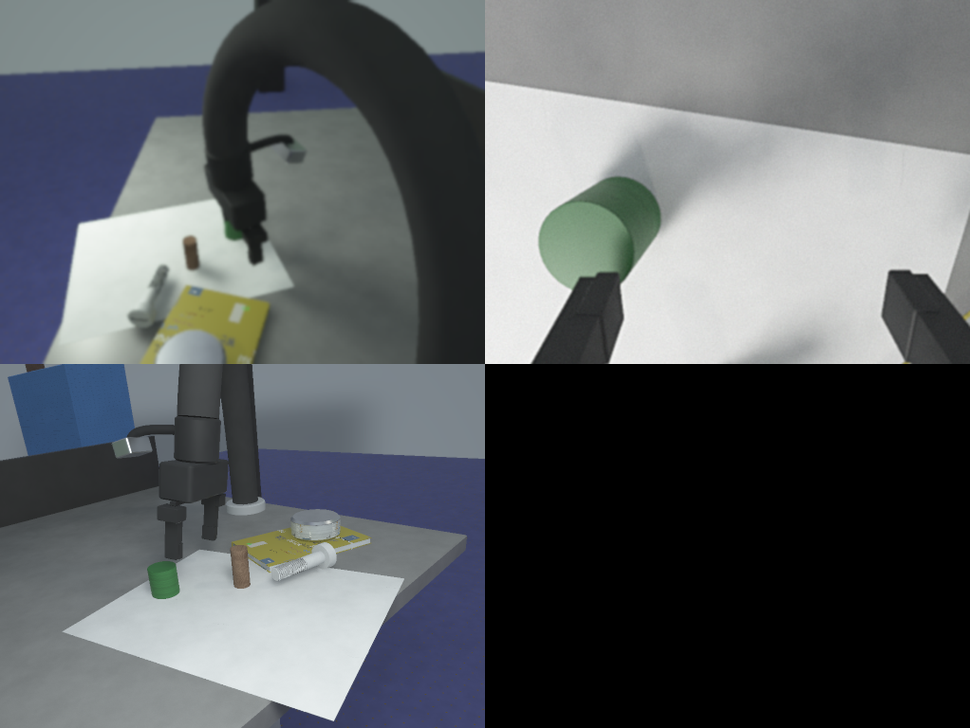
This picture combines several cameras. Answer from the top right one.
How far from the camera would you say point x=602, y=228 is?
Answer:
16 cm
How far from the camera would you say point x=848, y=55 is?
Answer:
17 cm
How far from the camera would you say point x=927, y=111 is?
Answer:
17 cm
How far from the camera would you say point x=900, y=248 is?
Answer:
19 cm
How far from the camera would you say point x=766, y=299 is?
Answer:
20 cm
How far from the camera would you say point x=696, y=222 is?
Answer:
19 cm
